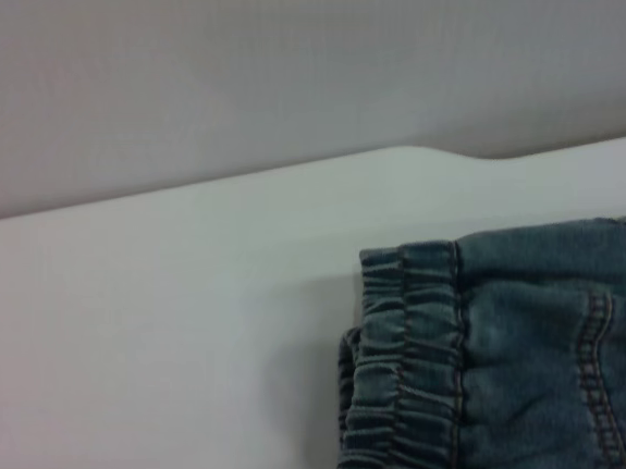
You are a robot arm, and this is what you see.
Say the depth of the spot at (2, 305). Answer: About 32.6 cm
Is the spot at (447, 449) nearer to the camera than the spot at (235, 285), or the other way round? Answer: The spot at (447, 449)
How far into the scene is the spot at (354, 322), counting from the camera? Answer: About 30.6 cm
